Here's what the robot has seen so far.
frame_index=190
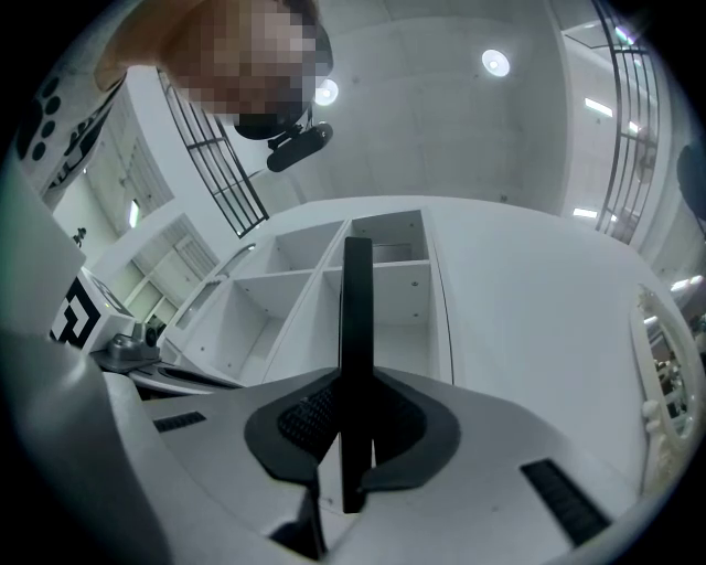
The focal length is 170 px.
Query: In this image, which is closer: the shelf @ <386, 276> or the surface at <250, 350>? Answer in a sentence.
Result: It looks like the shelf @ <386, 276> is nearer.
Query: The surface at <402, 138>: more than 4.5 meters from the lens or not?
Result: no
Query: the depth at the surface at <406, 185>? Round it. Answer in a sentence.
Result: It's about 2.86 meters away.
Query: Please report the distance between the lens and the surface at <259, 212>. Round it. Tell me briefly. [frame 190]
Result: 2.83 meters, roughly.
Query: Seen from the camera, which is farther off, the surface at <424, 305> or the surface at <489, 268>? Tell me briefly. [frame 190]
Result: the surface at <489, 268>
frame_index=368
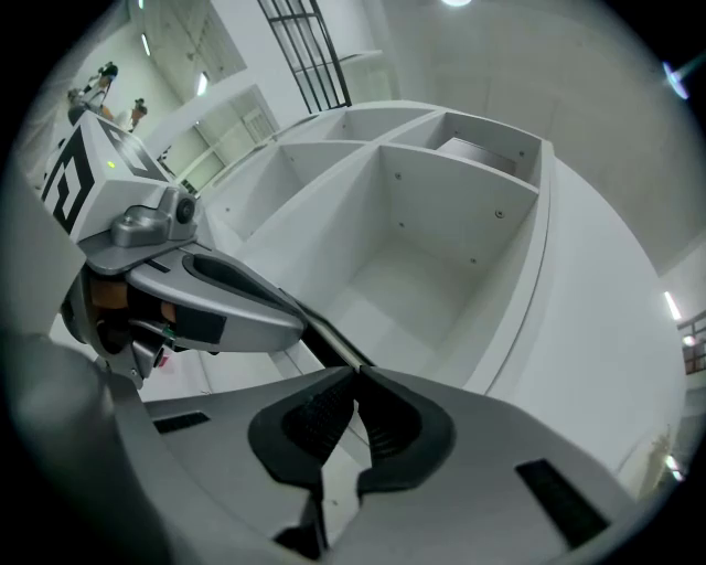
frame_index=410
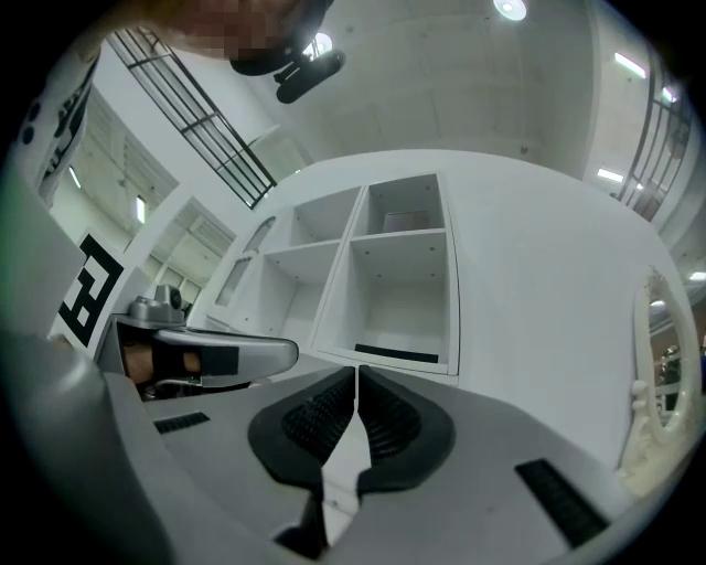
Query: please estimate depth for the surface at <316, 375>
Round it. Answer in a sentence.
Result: It's about 0.09 meters away.
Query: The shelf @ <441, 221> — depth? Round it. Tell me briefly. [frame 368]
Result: Maybe 0.30 meters.
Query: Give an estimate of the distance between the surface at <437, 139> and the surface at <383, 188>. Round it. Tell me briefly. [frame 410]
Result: roughly 3.26 meters
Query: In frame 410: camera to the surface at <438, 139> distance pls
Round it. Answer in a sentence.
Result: The surface at <438, 139> sits about 2.38 meters away.
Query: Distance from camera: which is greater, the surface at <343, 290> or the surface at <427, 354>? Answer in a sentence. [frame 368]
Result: The surface at <343, 290> is the farther one.
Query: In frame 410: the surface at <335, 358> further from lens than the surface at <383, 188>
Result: no
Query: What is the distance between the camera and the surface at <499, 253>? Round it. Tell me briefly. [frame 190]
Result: Somewhere near 0.64 meters.
